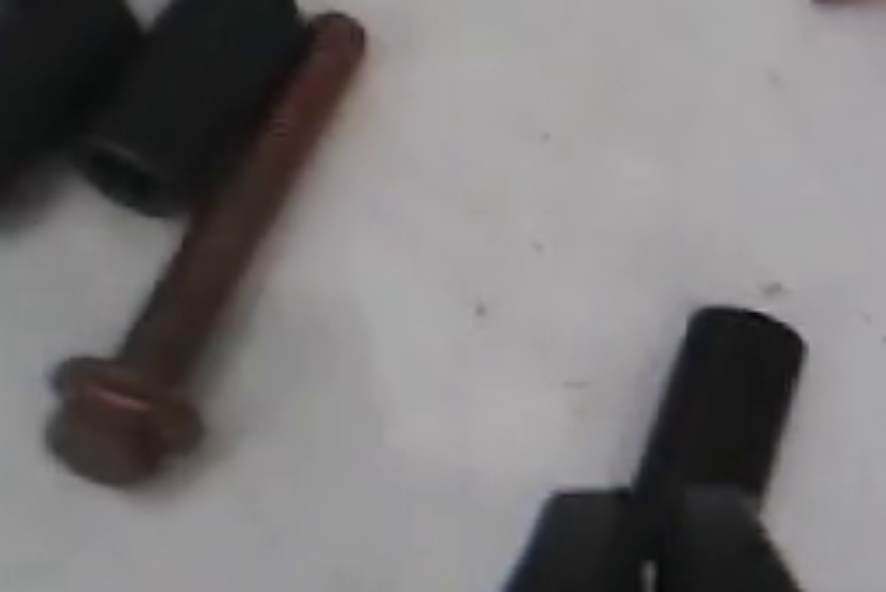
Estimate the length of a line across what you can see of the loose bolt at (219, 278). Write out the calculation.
True size ≈ 6.3 cm
Endpoints: (77, 476), (335, 118)
Apparent size = √((335 - 77)² + (476 - 118)²) = 441 px
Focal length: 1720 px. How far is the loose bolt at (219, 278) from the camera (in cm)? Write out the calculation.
Depth = focal length × true size / apparent size = 1720 × 6.3 / 441 = 24.6 cm
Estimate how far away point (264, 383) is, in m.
0.237
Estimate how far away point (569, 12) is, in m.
0.278
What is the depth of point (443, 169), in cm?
25.9
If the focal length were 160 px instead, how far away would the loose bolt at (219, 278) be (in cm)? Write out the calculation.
Depth = focal length × true size / apparent size = 160 × 6.3 / 441 = 2.3 cm
